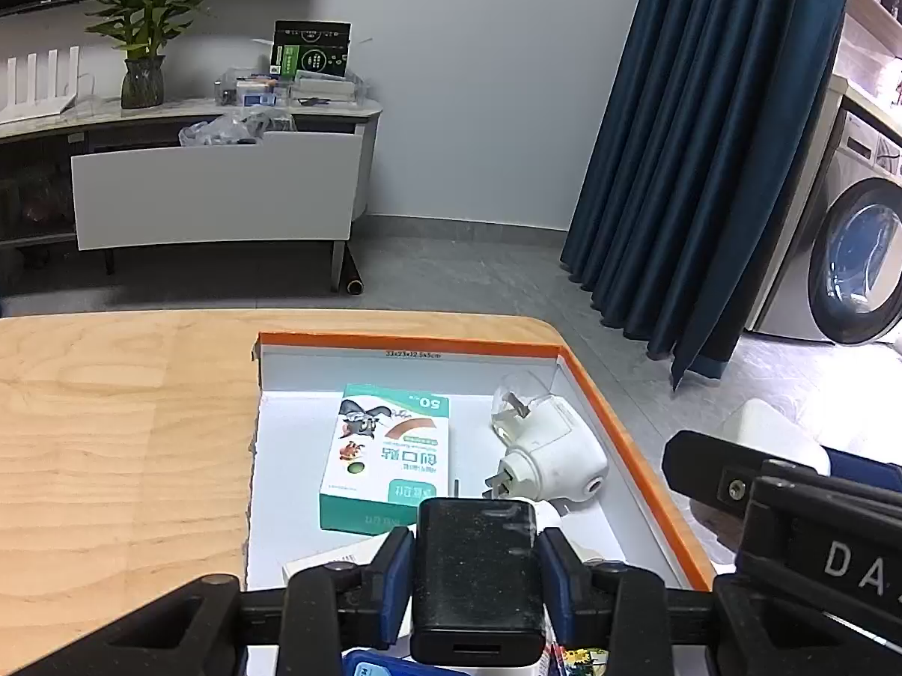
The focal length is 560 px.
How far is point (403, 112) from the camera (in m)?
1.390
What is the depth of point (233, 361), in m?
0.407
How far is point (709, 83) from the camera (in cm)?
103.2
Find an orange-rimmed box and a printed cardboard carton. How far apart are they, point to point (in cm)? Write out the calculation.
Orange-rimmed box: pixel (617, 441), depth ≈ 35.2 cm
Printed cardboard carton: pixel (390, 457), depth ≈ 31.1 cm
Difference across the image ≈ 14.0 cm
Depth difference = 35.2 − 31.1 = 4.1 cm
Straight-line distance = √(difference across the image² + depth difference²) = √(14.0² + 4.1²) = 14.6 cm
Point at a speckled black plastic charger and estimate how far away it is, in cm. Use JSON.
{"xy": [477, 581], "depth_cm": 13.1}
